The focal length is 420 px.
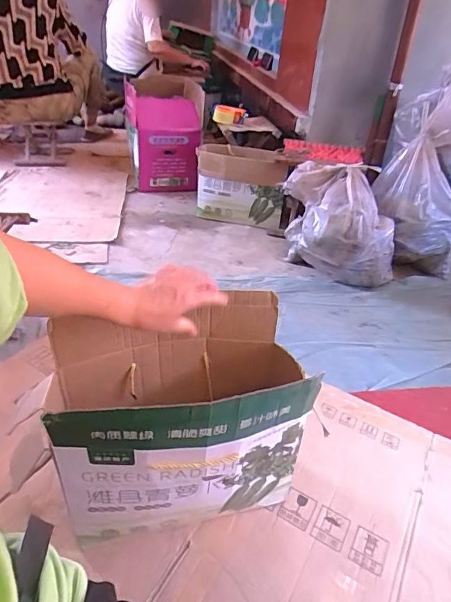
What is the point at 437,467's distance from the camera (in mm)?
844

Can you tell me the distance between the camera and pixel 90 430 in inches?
19.01

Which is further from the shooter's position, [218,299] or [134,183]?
[134,183]

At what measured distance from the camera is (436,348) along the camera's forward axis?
1168 millimetres

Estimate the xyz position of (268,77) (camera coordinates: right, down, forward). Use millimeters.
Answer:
(254, -1304, 2469)

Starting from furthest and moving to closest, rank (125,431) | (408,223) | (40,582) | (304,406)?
(408,223), (304,406), (125,431), (40,582)

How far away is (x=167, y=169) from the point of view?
80.33 inches

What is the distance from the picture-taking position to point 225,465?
1.894 feet

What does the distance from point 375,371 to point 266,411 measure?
650mm

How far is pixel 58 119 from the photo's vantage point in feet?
7.320

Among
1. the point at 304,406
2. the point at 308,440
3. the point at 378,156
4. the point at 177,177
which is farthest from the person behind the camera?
the point at 177,177

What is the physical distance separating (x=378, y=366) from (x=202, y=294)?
0.710 m

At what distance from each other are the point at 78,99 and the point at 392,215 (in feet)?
5.772

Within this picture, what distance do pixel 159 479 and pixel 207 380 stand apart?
202 millimetres

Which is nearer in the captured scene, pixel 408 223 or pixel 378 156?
pixel 408 223

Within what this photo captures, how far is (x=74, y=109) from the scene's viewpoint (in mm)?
2250

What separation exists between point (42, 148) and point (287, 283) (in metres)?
1.807

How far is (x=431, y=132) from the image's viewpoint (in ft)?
4.606

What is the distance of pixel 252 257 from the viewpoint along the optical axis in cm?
155.1

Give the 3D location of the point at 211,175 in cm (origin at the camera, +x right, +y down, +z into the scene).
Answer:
(-5.6, -51.2, 173.2)

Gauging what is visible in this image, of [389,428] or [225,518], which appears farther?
[389,428]

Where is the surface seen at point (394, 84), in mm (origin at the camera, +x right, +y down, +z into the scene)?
(655, -835, 1632)

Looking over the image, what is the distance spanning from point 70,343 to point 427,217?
4.033 feet
